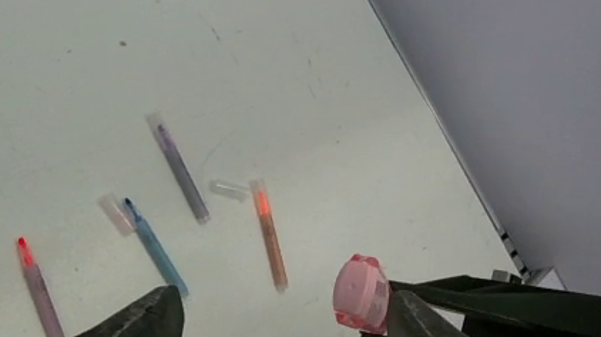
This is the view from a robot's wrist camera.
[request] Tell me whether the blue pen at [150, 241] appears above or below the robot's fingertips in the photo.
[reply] The blue pen at [150, 241] appears above the robot's fingertips in the photo.
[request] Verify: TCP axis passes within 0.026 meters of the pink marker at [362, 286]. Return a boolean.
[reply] False
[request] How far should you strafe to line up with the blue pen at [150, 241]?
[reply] It's 13.6 centimeters to the left.
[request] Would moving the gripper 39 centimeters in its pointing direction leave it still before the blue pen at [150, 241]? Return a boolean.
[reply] False
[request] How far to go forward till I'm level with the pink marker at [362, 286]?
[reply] Looks like 3.0 centimeters.
